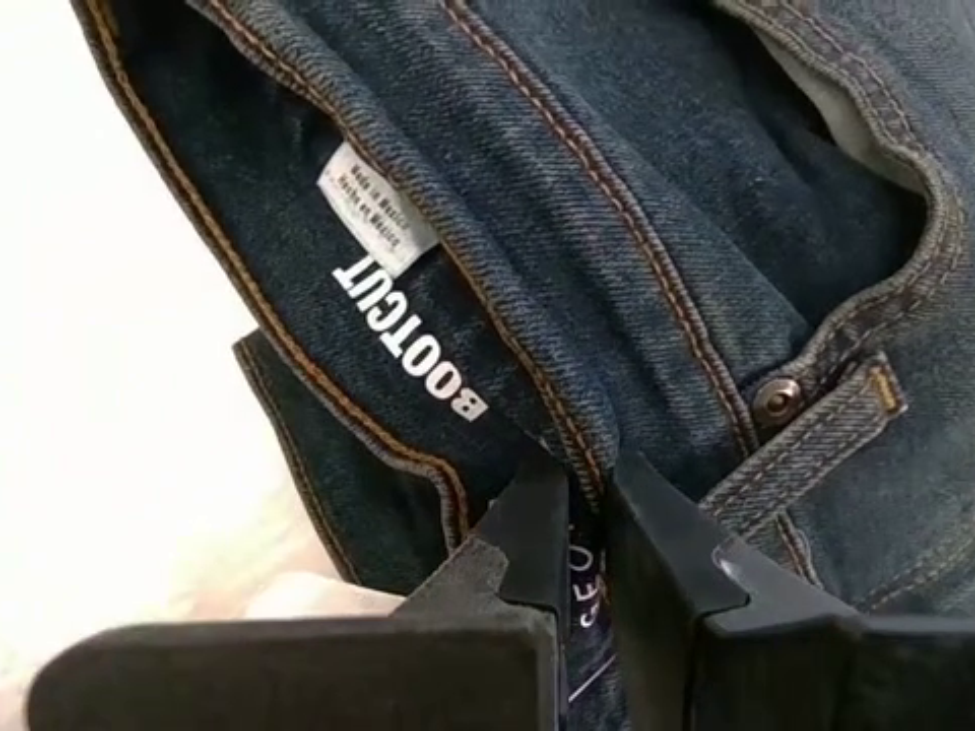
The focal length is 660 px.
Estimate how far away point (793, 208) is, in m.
0.115
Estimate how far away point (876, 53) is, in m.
0.120
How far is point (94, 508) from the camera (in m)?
0.162
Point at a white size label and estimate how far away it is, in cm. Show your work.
Pixel: (380, 216)
Edge pixels: (327, 165), (419, 257)
Size in the image = √((419 - 327)² + (257 - 165)²) = 130 px
Actual size ≈ 2.0 cm
Distance = focal length · actual size / size in the image = 660 · 2.0 / 130 = 10.2 cm
